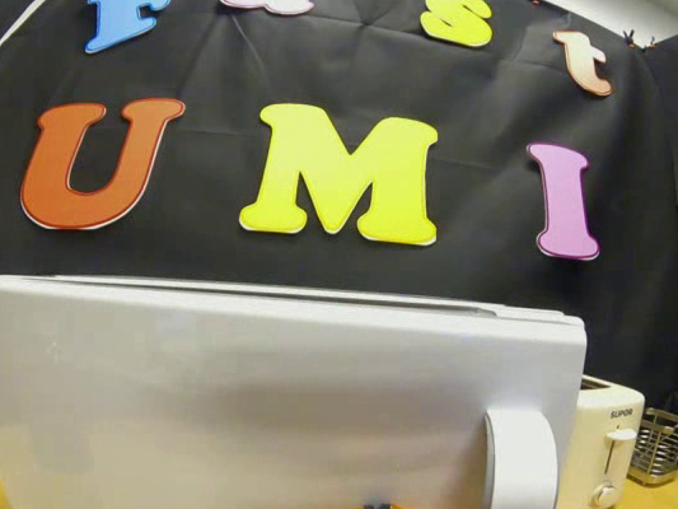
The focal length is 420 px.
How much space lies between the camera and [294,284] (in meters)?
0.67

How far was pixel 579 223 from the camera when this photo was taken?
0.73m

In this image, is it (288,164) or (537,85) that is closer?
(288,164)

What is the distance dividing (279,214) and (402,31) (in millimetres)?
577

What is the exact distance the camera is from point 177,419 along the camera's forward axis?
0.403ft

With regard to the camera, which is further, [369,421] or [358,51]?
[358,51]

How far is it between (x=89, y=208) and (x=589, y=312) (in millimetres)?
959

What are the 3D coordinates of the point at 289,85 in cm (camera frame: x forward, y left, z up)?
(73.4, 10.5, 37.7)

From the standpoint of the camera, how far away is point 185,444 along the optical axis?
122 mm

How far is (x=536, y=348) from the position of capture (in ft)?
0.43

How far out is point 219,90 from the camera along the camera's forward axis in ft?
2.31

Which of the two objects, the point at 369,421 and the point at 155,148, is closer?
the point at 369,421

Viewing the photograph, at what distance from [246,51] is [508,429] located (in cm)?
86.0

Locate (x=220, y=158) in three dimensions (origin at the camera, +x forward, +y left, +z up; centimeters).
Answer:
(68.0, 20.9, 19.6)

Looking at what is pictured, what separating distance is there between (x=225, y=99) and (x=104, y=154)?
0.806ft

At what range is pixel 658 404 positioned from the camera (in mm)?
663

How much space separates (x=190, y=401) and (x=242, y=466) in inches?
1.25

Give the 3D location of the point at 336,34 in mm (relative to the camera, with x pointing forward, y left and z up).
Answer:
(772, 25, 550)

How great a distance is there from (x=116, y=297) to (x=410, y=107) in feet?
2.51

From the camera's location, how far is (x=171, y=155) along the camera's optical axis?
0.66 metres

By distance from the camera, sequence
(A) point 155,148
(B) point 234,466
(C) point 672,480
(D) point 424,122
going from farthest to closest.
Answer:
(D) point 424,122
(A) point 155,148
(C) point 672,480
(B) point 234,466

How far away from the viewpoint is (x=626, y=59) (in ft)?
2.93

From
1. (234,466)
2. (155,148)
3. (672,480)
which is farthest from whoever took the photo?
(155,148)
